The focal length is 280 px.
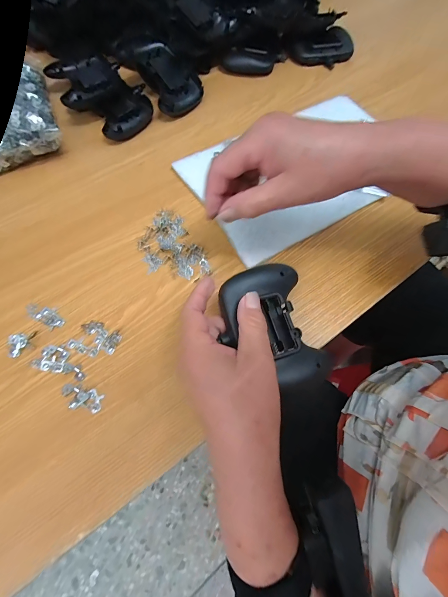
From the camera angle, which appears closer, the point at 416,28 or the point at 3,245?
the point at 3,245

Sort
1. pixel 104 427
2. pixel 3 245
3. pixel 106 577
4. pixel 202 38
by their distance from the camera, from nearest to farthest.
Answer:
pixel 104 427 < pixel 3 245 < pixel 202 38 < pixel 106 577

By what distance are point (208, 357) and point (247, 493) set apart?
9.0 centimetres

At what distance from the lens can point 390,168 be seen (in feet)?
0.677

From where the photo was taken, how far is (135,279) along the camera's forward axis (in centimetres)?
31.3

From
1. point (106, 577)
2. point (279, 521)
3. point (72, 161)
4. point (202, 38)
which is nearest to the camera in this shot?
point (279, 521)

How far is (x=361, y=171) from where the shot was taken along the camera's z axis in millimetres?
206

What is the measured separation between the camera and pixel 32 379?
10.43 inches

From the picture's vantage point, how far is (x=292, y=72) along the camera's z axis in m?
0.494

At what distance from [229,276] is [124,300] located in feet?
0.390

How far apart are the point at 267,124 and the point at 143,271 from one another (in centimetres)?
19.4

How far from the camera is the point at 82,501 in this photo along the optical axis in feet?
0.760

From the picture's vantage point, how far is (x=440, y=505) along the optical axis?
0.186 meters

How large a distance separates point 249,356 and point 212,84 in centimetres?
47.4

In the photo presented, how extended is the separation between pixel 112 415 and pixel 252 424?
0.145 m

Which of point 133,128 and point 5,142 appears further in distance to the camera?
point 133,128

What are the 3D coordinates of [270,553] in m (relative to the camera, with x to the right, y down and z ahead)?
(0.029, 0.162, 0.175)

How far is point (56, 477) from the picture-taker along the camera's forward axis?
238mm

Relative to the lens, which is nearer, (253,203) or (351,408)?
(253,203)

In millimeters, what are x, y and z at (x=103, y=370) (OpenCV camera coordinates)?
(-119, 71, 271)

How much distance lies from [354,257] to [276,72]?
38.2 cm

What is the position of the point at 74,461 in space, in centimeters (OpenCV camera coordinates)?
(-13.2, 14.4, 24.4)

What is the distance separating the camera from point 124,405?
260 millimetres
